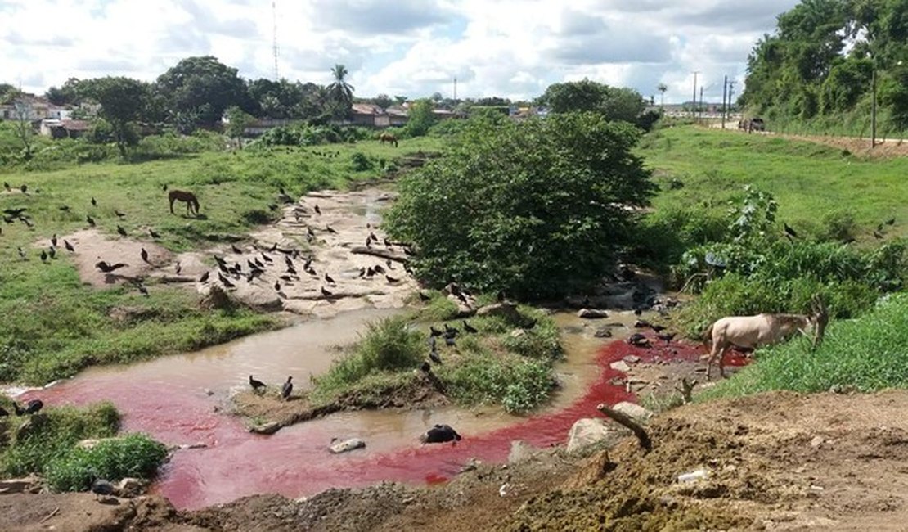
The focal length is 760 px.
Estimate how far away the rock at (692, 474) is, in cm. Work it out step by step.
Opposite edges: (676, 480), (709, 472)
Physical size: about 35.4 cm
Size in the image = sqrt((709 - 676)^2 + (480 - 472)^2) = 34 px
Distance from the camera = focal length * physical size / size in the image = 760 * 35.4 / 34 = 791.3 cm
